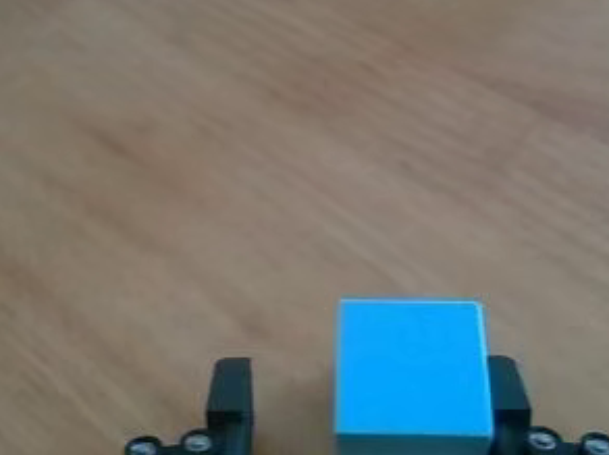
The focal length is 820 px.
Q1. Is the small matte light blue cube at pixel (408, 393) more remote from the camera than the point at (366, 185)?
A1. Nope.

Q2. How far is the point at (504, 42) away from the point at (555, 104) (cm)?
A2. 3.2 cm.

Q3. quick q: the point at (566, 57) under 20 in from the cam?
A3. Yep.

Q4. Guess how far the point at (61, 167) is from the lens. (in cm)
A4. 24.7 cm.

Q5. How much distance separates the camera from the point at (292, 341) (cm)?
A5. 20.5 cm.

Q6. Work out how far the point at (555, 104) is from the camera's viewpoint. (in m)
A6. 0.249 m.

